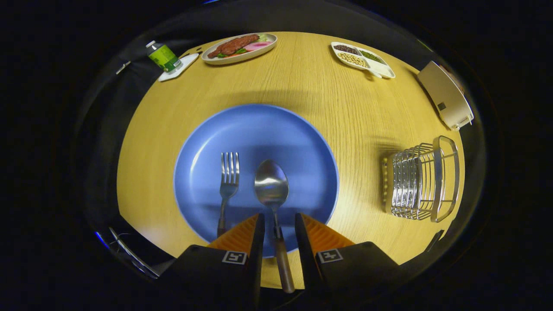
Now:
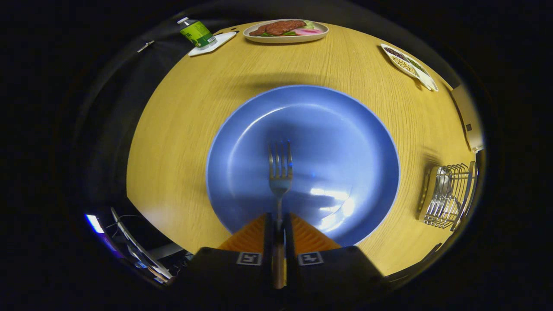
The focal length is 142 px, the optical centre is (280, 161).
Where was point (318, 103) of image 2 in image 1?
[257, 118]
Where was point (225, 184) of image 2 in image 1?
[191, 196]
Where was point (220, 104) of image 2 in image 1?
[182, 128]
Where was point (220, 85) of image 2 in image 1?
[182, 111]
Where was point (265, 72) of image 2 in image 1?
[216, 94]
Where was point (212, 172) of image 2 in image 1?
[179, 187]
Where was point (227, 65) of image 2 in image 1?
[187, 90]
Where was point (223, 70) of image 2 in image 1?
[184, 95]
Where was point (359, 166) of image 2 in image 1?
[301, 168]
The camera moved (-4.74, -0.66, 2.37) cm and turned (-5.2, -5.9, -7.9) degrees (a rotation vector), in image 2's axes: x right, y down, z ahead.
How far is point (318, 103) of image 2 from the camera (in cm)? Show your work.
Match in image 1: (257, 118)
Lens distortion: too large to triangulate
Estimated depth ≈ 15.2 cm
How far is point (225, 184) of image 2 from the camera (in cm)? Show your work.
Match in image 1: (191, 196)
Lens distortion: too large to triangulate
Estimated depth ≈ 15.7 cm
